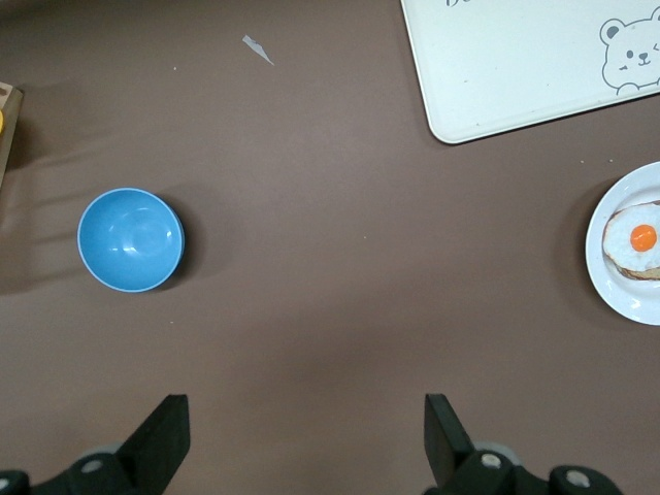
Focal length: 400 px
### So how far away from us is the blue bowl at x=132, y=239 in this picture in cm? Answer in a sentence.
The blue bowl at x=132, y=239 lies at roughly 55.0 cm from the camera.

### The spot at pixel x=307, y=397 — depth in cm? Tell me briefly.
The depth at the spot at pixel x=307, y=397 is 58.2 cm.

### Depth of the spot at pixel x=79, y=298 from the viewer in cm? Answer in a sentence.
The image puts the spot at pixel x=79, y=298 at a depth of 57.0 cm.

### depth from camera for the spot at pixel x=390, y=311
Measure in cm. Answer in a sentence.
Measured from the camera, the spot at pixel x=390, y=311 is 56.9 cm away.

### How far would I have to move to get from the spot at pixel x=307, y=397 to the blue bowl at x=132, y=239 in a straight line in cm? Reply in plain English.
Straight-line distance, the spot at pixel x=307, y=397 to the blue bowl at x=132, y=239: 33.4 cm.

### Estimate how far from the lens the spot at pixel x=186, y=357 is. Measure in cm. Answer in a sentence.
From where the picture was taken, the spot at pixel x=186, y=357 is about 57.7 cm away.

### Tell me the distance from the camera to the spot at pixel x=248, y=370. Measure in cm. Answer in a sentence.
The estimated depth of the spot at pixel x=248, y=370 from the camera is 57.9 cm.

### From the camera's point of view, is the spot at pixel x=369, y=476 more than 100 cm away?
No.

